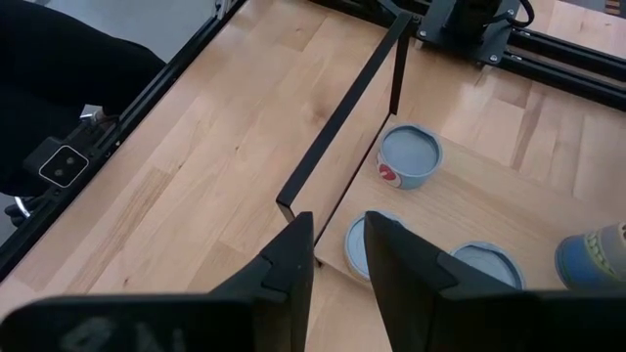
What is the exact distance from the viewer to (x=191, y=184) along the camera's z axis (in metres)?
0.391

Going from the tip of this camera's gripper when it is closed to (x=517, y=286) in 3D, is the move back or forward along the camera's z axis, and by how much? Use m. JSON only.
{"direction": "forward", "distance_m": 0.139}

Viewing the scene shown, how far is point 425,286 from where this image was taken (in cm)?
6.1

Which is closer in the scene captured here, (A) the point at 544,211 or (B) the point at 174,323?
(B) the point at 174,323

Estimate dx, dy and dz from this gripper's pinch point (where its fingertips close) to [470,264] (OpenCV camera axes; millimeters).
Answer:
(122, 55, 151)

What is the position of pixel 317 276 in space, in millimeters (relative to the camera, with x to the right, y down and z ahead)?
(6, 111, 346)

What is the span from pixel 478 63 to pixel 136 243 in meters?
0.507

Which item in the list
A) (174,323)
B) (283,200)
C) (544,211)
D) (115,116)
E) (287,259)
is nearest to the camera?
(174,323)

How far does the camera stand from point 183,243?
0.360 metres

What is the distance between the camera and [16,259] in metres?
0.357

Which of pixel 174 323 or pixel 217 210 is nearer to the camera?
pixel 174 323

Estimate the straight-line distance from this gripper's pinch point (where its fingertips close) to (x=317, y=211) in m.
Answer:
0.267

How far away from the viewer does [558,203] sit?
0.340 metres

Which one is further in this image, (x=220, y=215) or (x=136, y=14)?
(x=136, y=14)

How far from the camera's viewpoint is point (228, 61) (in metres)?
0.471

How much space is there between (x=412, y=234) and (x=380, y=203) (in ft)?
0.843

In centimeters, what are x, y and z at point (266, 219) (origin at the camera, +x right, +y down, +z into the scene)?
(-5.4, 5.1, 37.2)

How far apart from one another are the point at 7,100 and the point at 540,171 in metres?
0.895

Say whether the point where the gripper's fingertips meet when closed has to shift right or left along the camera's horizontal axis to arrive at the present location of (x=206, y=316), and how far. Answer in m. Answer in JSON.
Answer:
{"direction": "left", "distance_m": 0.021}

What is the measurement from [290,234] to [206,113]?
391mm

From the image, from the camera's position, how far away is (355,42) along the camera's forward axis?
48.3 centimetres

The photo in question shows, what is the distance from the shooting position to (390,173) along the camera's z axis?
1.071 feet

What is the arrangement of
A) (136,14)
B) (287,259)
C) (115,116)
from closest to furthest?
(287,259) → (115,116) → (136,14)

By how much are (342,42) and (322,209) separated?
272 millimetres

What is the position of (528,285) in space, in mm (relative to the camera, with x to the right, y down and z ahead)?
(209, 105, 300)

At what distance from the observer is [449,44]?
0.448 metres

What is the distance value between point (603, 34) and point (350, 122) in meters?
0.437
